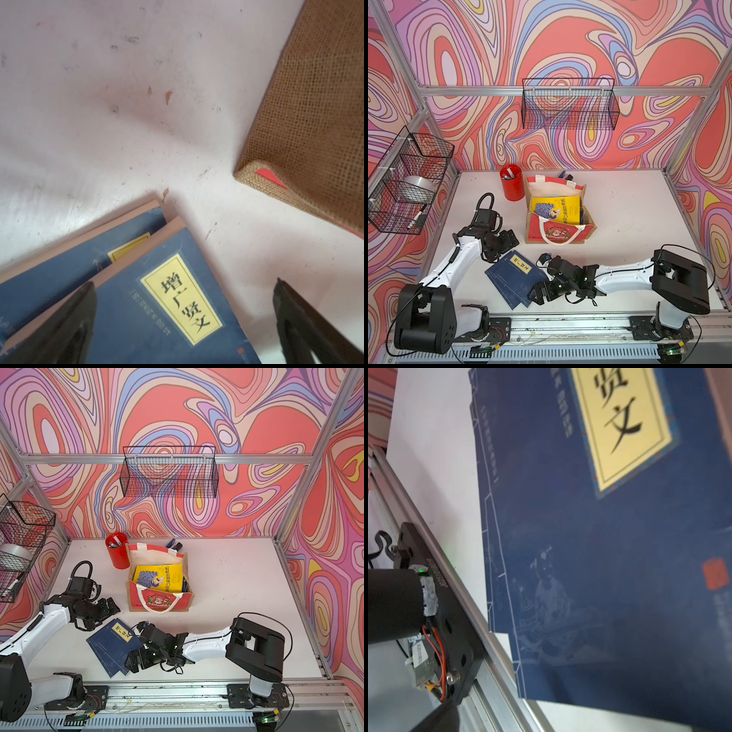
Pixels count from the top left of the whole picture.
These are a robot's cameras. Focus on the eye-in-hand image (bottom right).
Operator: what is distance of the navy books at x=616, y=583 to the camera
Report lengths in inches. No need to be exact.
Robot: Roughly 4 inches from the viewpoint.
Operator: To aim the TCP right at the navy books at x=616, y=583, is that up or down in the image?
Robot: Move the hand up.
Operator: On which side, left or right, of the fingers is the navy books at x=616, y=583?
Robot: right
